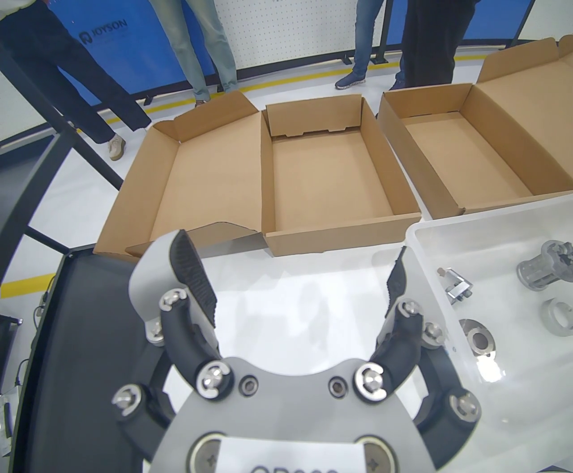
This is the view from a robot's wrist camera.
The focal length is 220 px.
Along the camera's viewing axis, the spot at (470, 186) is 36.9 centimetres out.
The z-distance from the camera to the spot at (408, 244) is 23.7 centimetres.
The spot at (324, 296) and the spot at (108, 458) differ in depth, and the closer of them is the spot at (324, 296).
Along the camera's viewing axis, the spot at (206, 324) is 9.3 centimetres out.
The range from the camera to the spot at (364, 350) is 26.2 centimetres.
